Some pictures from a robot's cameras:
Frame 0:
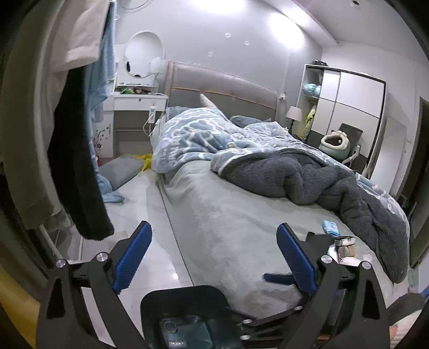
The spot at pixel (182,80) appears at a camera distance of 1432 millimetres.
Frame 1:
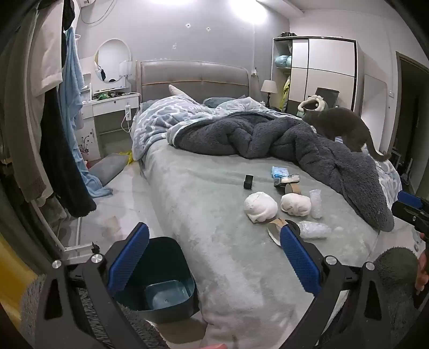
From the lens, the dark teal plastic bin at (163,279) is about 557 millimetres away.
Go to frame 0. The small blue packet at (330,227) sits 392 millimetres from the camera.
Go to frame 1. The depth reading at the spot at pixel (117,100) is 1258 millimetres.
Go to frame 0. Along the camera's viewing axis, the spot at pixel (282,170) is 488 millimetres out.
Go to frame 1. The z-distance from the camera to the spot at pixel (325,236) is 248 millimetres.
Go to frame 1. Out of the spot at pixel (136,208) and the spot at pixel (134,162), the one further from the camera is the spot at pixel (134,162).
